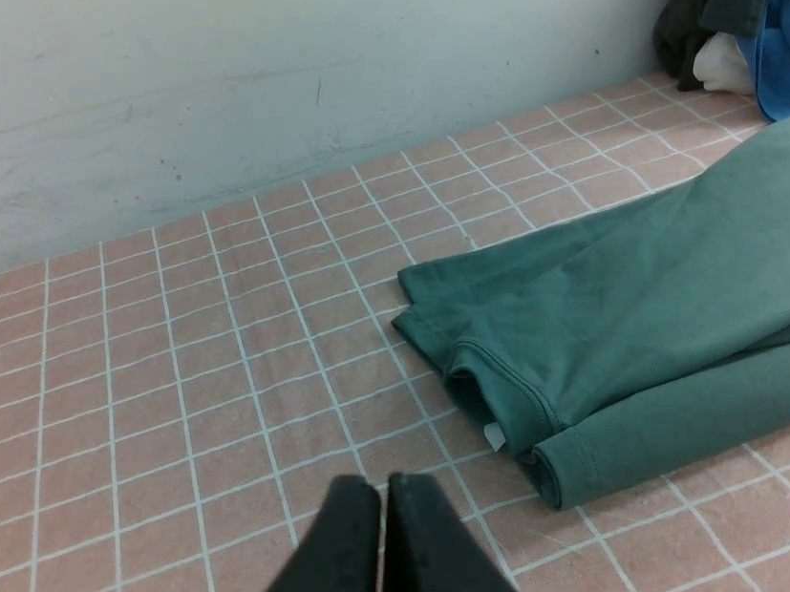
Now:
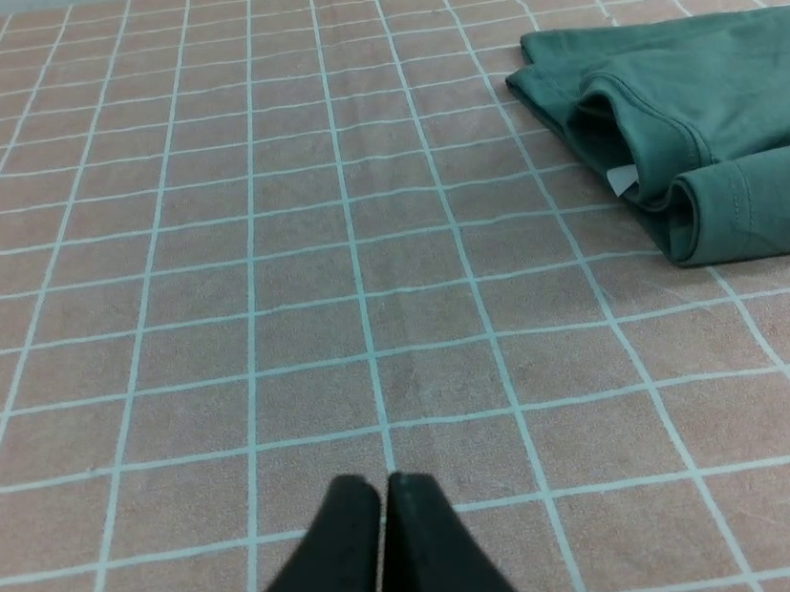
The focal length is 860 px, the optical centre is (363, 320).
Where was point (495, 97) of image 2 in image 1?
[385, 339]
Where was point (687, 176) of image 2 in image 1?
[542, 446]
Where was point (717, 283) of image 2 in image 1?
[584, 522]
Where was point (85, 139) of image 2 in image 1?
[36, 435]
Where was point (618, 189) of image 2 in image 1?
[494, 446]
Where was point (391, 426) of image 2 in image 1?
out of view
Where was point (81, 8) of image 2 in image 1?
[4, 276]
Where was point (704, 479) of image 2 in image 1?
out of view
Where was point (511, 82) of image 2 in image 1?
[396, 325]
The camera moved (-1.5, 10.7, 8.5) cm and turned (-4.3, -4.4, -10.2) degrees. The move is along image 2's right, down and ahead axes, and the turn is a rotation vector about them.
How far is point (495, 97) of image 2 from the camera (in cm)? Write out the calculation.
Same point in image 1: (385, 339)
Lens distortion: small
With the camera's turn undone = (385, 339) rotated by (4.3, 4.4, 10.2) degrees = (453, 284)
Parallax in y = 284 − 97 = 187 px
Pixels from centre = 284 − 320 = -36 px
Depth = (focal length × move down − pixels from centre × move ahead) ÷ parallax = (860 × 10.7 − (-36) × 8.5) ÷ 187 = (9202 − (-306)) ÷ 187 = 9508 ÷ 187 = 50.8 cm
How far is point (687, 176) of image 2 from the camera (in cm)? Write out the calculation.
Same point in image 1: (542, 446)
Lens distortion: small
With the camera's turn undone = (542, 446) rotated by (4.3, 4.4, 10.2) degrees = (590, 418)
Parallax in y = 418 − 176 = 242 px
Pixels from centre = 418 − 320 = 98 px
Depth = (focal length × move down − pixels from centre × move ahead) ÷ parallax = (860 × 10.7 − 98 × 8.5) ÷ 242 = (9202 − 833) ÷ 242 = 8369 ÷ 242 = 34.6 cm
